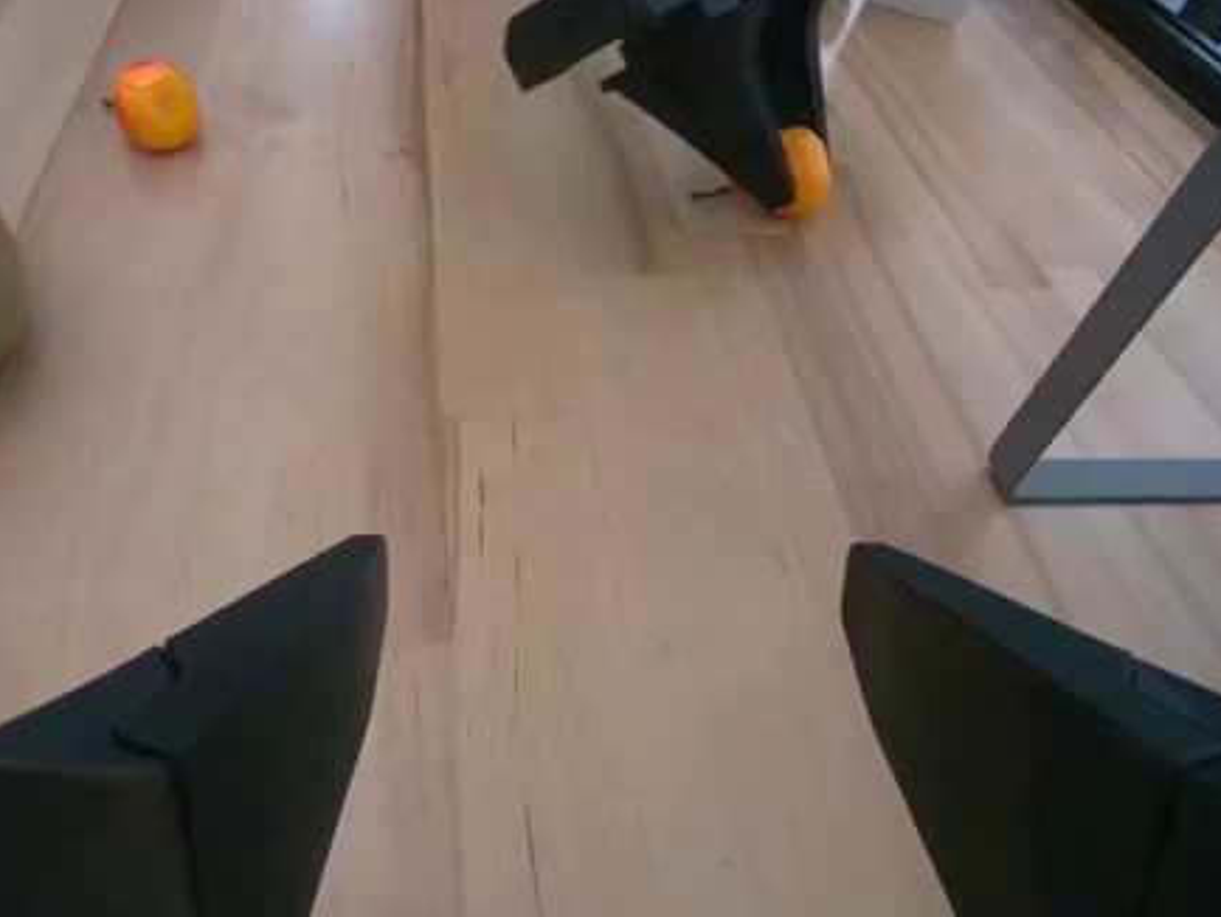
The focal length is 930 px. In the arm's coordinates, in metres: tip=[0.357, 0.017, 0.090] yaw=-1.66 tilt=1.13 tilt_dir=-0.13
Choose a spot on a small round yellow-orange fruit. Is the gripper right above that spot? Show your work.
Small round yellow-orange fruit: at (803, 147)
Spot straight below the gripper: (556, 876)
Offset right in the image ≈ 0.086 m
Offset up in the image ≈ 0.237 m
Image right, in the arm's axes = (cos(yaw), sin(yaw)) = (cos(-1.66), sin(-1.66)) = (-0.089, -0.996)
Image up, in the arm's axes = (-sin(yaw), cos(yaw)) = (0.996, -0.089)
Move = offset right · image right + offset up · image up = 0.086 · (-0.089, -0.996) + 0.237 · (0.996, -0.089) = (0.228, -0.107) m
Goal = tip + move = (0.357, 0.017) + (0.228, -0.107) = (0.585, -0.090) m
Distance to move = √(0.228² + (-0.107)²) = 0.252 m
Lined up (within 0.02 m)? 0.252 ≥ 0.02, so no
